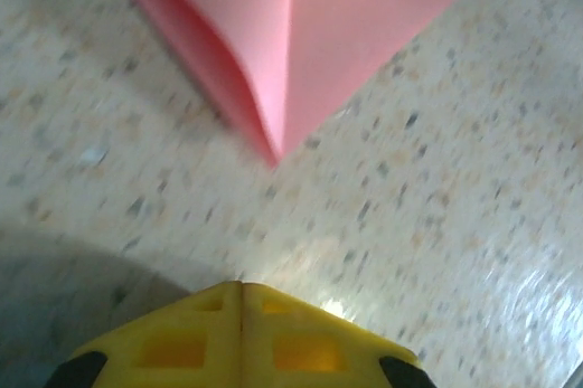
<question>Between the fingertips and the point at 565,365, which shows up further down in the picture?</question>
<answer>the point at 565,365</answer>
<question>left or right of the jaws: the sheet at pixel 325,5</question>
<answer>right</answer>
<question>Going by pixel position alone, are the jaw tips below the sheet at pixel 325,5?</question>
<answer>yes</answer>
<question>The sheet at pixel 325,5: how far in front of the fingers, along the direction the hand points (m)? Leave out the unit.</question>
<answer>0.053</answer>
